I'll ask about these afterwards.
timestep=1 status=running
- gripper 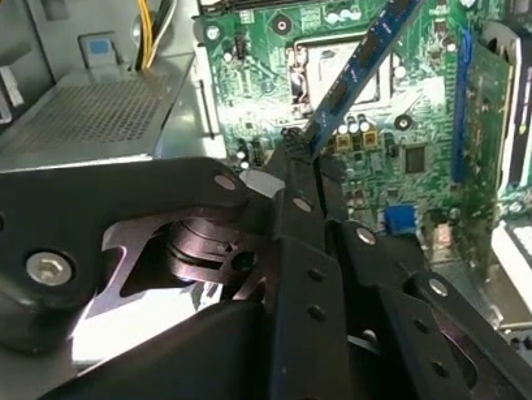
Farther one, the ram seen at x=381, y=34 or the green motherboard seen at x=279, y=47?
the green motherboard

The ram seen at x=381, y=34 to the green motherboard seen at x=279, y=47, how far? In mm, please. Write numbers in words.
one hundred eighty-four millimetres

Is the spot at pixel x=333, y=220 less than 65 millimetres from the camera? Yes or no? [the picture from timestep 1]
no

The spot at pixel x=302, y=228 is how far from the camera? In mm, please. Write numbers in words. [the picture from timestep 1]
one hundred fourteen millimetres

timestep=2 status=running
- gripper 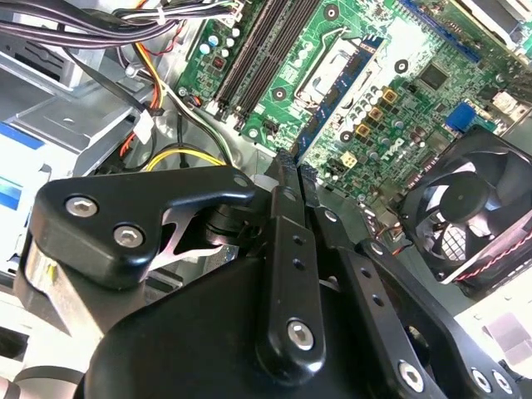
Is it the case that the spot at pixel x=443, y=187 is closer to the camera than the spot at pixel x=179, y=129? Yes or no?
yes

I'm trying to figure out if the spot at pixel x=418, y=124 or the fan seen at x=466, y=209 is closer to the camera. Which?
the fan seen at x=466, y=209

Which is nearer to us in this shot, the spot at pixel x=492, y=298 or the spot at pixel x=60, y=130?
the spot at pixel x=60, y=130

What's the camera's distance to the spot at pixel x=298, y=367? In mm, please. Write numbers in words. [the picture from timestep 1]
seventy millimetres

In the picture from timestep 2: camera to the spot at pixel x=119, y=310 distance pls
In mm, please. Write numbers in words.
sixty-eight millimetres

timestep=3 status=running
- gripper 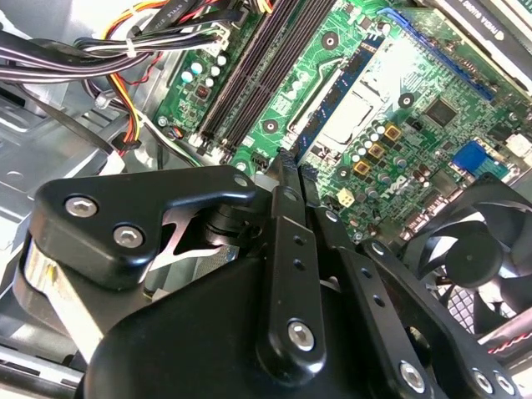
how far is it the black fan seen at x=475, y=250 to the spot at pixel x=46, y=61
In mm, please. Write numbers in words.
two hundred sixty-two millimetres

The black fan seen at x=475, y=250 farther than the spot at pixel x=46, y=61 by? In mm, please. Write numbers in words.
forty-seven millimetres

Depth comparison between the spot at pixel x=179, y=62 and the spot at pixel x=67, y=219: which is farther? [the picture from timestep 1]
the spot at pixel x=179, y=62

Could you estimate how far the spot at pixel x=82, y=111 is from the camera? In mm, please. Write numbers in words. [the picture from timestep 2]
one hundred ninety-two millimetres

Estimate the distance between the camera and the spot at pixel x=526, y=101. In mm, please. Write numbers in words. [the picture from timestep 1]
two hundred seventy millimetres

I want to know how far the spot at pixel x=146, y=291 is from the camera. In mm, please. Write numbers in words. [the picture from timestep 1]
one hundred four millimetres

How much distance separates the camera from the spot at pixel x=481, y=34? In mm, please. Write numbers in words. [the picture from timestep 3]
one hundred sixty-three millimetres

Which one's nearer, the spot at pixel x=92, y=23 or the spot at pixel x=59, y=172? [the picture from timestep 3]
the spot at pixel x=59, y=172

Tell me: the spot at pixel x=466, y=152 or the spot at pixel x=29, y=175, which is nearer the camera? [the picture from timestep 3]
the spot at pixel x=29, y=175

